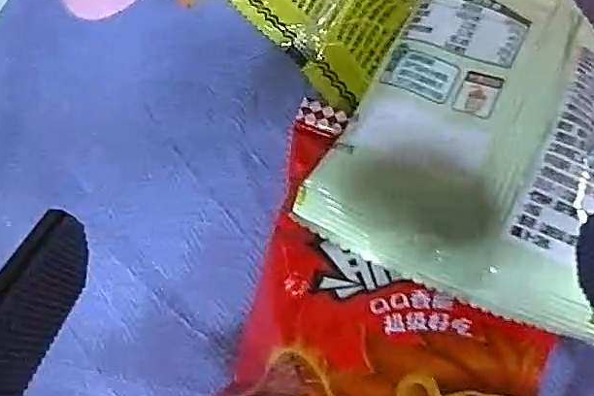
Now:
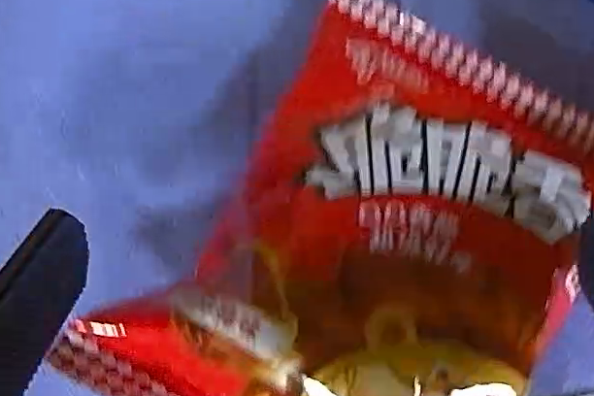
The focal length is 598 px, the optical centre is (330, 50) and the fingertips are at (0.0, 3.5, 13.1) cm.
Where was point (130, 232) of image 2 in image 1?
[179, 338]
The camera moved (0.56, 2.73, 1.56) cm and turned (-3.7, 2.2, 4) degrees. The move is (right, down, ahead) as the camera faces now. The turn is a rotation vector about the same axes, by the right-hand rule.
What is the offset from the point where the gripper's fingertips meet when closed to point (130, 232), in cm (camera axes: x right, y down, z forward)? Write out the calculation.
In image 1: (179, 338)
Lens distortion: too large to triangulate
Estimated depth ≈ 13.9 cm
Right of the camera ≈ -5.0 cm
Down from the camera ≈ 4.6 cm
Offset = (right, down, depth) - fingertips = (-5.0, 4.6, 13.9) - (0.0, 3.5, 13.1) = (-5.0, 1.1, 0.8) cm
Between the fingers? maybe
